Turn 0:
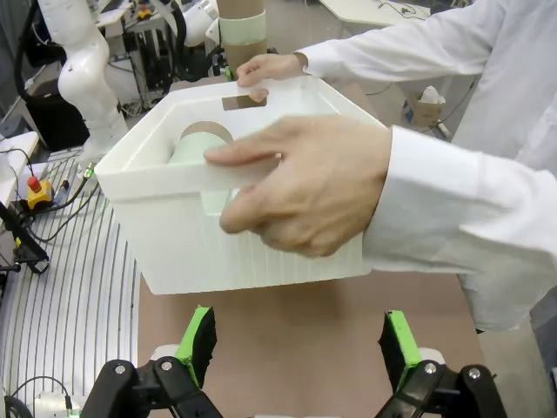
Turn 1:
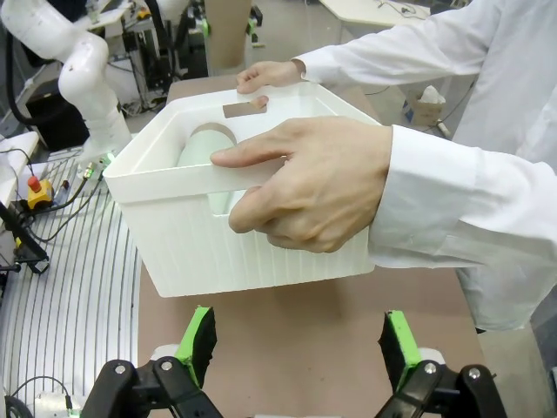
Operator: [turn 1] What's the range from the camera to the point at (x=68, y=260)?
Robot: ~70.0 centimetres
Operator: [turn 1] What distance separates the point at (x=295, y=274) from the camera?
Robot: ~32.8 centimetres
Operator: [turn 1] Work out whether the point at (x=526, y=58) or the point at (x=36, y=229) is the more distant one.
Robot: The point at (x=36, y=229)
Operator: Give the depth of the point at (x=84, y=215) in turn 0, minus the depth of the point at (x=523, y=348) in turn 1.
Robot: -46.1 centimetres
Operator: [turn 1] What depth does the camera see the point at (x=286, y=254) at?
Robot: ~31.1 centimetres
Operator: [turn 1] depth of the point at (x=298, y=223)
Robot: ~20.5 centimetres
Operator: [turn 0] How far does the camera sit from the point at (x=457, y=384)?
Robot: ~8.0 centimetres
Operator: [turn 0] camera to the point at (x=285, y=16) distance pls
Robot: ~362.5 centimetres
